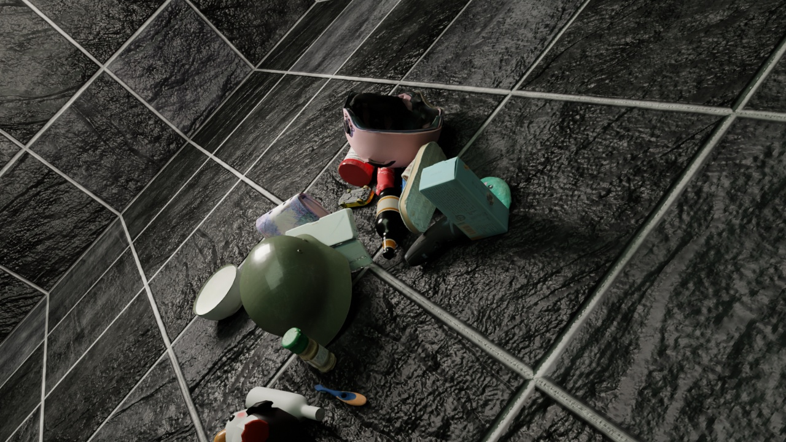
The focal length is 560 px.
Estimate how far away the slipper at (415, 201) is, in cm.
112.8
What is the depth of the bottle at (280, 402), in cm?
102.9
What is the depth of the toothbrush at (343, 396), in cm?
98.9
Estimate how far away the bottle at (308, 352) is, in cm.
103.9
